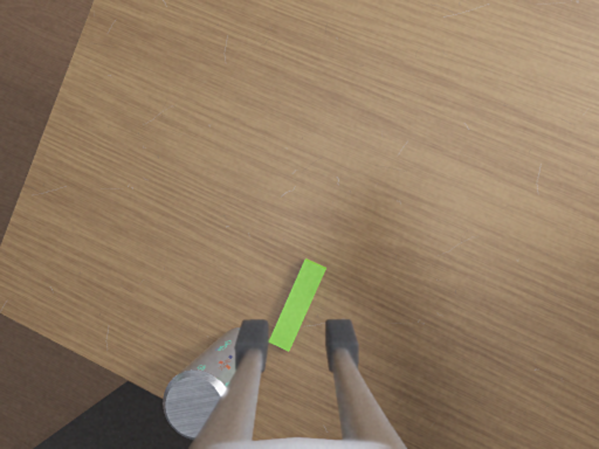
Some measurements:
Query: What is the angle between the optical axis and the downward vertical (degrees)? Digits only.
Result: 9
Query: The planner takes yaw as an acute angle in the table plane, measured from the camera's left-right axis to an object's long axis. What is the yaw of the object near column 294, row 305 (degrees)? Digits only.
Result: 66
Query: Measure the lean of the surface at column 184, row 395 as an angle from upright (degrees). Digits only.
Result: 90
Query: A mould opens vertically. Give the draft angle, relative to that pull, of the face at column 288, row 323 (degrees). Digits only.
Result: 90
